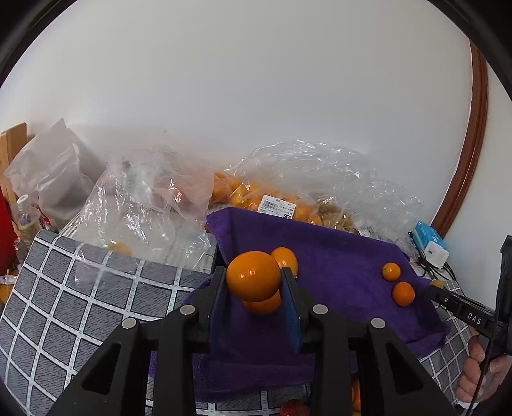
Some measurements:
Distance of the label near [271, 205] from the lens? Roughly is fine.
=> ~13 inches.
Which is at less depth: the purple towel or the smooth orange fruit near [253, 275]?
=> The smooth orange fruit.
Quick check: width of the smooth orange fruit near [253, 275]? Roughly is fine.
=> ~1 inch.
